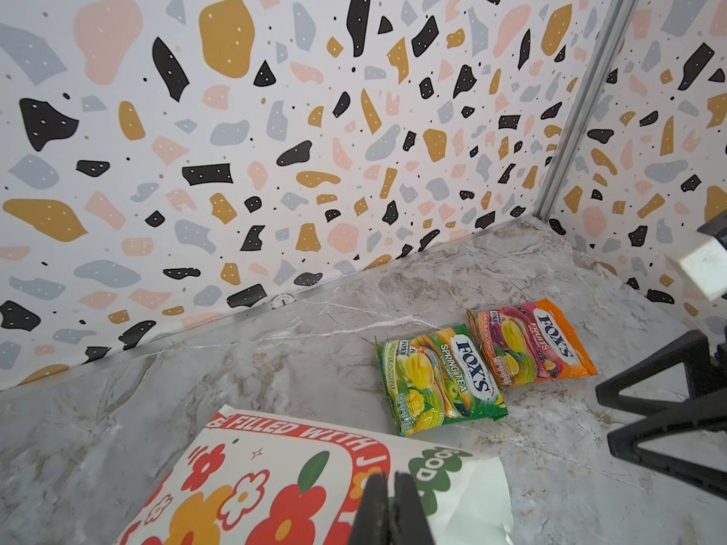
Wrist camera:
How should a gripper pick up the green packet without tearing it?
It should close gently around the packet without squeezing hard or dragging it by a corner.

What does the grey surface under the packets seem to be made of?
It seems to be made of marble or a marble-look material.

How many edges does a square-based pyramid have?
A square-based pyramid has eight edges.

Quick one: depth of the green-yellow packet located at (441, 386)? (Unit: inches) Just the number.
17.1

So which is further, the point at (526, 540) or the orange packet located at (533, 344)?
orange packet located at (533, 344)

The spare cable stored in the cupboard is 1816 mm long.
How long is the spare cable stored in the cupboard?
The spare cable is 1816 mm long.

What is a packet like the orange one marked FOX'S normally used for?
Holding sweets

Estimate depth: the point at (697, 402). (Unit: inches) Just the number.
7.0

